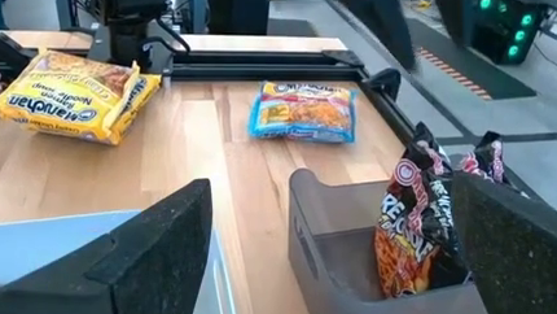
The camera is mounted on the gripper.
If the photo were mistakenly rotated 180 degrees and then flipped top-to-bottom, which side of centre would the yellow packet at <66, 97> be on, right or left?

right

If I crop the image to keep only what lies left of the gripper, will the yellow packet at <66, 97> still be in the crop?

yes

